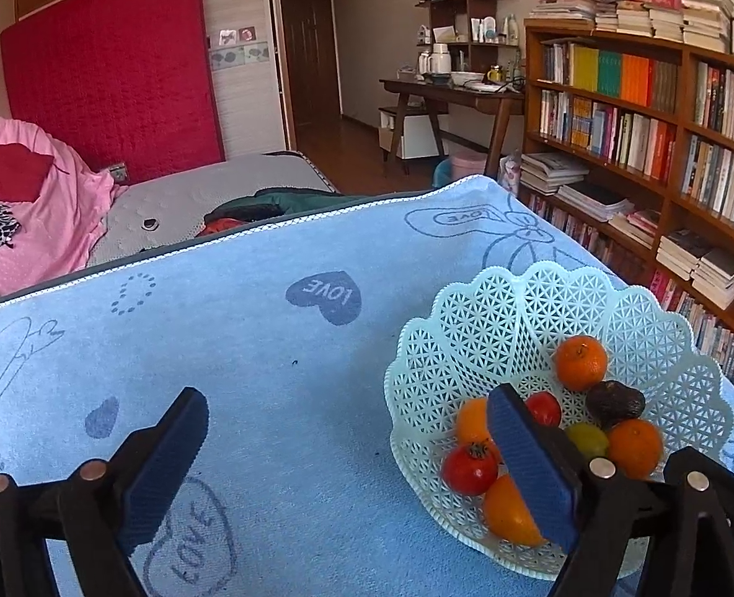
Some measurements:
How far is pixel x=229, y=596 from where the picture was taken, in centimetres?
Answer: 14.3
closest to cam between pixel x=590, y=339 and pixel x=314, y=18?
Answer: pixel x=590, y=339
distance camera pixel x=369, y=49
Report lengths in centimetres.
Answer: 351.5
